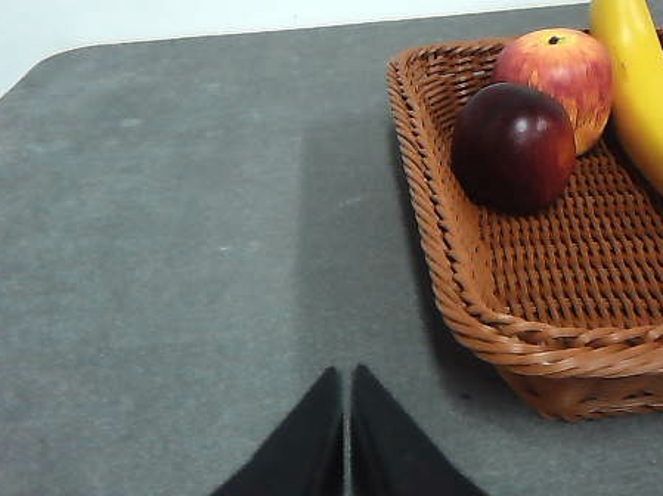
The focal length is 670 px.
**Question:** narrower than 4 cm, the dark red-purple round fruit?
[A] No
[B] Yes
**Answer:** A

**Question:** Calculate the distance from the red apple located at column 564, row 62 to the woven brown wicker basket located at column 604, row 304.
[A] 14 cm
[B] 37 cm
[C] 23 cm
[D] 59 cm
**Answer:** A

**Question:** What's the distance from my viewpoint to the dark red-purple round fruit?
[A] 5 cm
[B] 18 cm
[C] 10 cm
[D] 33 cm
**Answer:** D

